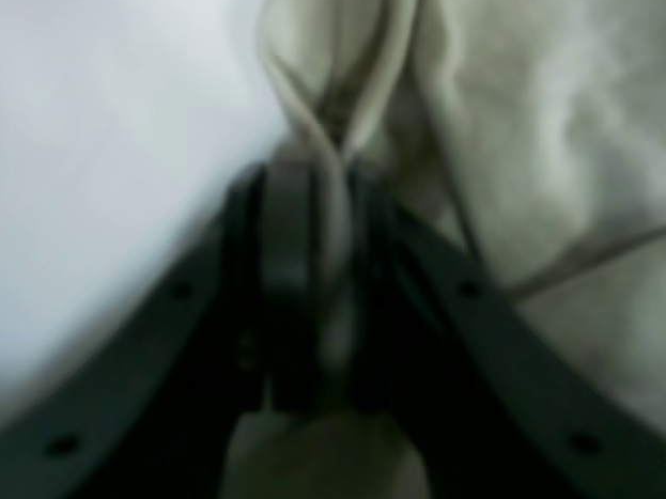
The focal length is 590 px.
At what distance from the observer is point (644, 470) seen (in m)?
0.06

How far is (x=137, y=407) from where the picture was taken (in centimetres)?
6.5

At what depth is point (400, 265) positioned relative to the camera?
9.2cm

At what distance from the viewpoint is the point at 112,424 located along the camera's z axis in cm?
6.2

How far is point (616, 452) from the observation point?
5.8cm

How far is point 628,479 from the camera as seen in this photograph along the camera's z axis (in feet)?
0.18

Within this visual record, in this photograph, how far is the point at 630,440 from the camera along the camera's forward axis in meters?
0.06

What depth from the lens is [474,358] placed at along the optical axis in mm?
71

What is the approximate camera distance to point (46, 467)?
5.6 centimetres
